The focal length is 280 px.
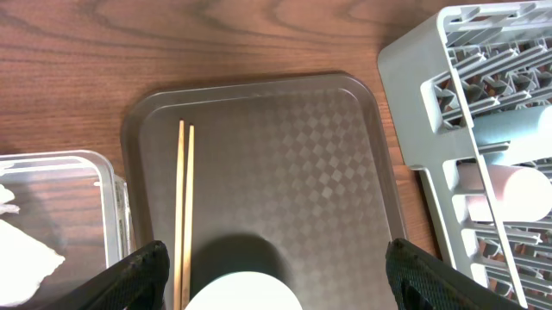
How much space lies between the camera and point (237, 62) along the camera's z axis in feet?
1.099

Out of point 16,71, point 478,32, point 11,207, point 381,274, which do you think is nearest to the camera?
point 11,207

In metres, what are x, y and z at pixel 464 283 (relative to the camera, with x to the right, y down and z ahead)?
(0.043, 0.029, 0.063)

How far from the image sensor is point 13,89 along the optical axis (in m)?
0.270

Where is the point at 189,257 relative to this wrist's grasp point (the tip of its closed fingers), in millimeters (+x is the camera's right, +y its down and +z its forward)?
(-90, 71, 191)

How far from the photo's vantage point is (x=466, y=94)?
409 millimetres

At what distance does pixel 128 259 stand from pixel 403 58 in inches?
14.31

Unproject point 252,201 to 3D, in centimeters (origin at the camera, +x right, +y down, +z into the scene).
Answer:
(-2.9, 5.2, 31.4)

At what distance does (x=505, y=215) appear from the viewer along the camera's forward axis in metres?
0.294

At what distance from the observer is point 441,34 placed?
294 millimetres

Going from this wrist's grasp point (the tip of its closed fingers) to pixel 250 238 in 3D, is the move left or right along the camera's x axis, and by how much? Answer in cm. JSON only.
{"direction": "left", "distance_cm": 2.9}

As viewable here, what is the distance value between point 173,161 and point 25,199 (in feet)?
0.448

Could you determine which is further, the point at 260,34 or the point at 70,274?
the point at 260,34

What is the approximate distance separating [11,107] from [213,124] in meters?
0.191

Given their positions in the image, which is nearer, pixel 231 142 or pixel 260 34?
pixel 231 142

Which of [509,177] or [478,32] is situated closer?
[509,177]

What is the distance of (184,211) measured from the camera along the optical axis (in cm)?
29.2

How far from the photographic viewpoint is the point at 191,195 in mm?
297

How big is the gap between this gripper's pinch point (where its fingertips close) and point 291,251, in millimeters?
236

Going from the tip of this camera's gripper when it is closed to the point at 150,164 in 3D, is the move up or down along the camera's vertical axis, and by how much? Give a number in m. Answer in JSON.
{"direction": "up", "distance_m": 0.025}

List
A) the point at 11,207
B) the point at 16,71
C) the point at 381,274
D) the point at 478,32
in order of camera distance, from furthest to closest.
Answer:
1. the point at 478,32
2. the point at 381,274
3. the point at 16,71
4. the point at 11,207

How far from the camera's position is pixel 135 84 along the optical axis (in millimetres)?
301

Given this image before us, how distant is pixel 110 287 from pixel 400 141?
0.376 m

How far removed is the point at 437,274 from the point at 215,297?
229mm

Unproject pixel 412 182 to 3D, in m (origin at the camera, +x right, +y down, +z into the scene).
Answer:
(0.182, 0.036, 0.377)

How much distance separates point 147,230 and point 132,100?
0.138 meters

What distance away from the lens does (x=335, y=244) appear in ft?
1.094
